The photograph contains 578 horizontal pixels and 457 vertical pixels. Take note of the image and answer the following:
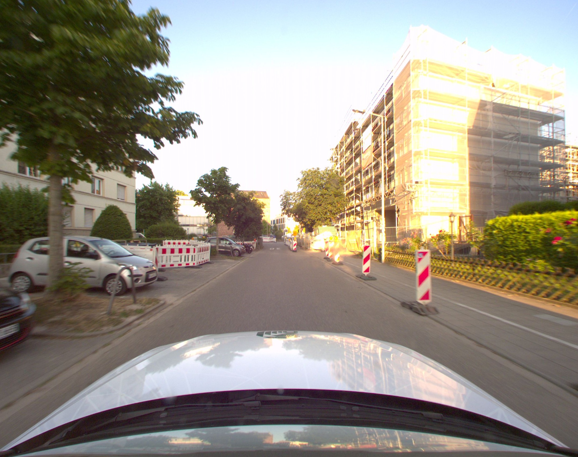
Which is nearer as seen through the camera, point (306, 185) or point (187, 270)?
point (187, 270)

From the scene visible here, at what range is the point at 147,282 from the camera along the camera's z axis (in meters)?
7.00

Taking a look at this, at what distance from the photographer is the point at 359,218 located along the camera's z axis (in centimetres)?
3392

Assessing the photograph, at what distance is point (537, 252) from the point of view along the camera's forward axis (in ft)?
30.8

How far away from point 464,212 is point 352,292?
16.0m

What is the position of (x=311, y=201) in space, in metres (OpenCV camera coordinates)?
(2.71, -3.28, 32.13)

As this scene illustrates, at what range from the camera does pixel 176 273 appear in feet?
34.6

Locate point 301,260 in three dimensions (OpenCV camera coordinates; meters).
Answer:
(0.78, 2.13, 16.94)

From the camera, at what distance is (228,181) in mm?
18657

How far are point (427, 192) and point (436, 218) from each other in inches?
79.8

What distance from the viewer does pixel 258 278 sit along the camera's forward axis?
9.37 meters

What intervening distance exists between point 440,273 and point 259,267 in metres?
7.91

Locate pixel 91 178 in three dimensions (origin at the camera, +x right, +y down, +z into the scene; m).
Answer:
(-4.49, -1.11, 5.50)

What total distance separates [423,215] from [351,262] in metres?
7.13

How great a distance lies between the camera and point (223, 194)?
18.4 metres

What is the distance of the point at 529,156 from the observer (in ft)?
69.4

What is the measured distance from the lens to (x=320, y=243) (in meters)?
26.2

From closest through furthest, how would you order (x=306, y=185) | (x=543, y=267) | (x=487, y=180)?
(x=543, y=267)
(x=487, y=180)
(x=306, y=185)

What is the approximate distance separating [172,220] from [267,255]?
93.2 ft

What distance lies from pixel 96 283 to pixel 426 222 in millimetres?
18756

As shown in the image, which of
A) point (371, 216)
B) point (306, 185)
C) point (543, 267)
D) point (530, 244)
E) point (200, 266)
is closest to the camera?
point (543, 267)

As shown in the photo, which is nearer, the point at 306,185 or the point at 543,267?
the point at 543,267

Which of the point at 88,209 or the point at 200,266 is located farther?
the point at 88,209
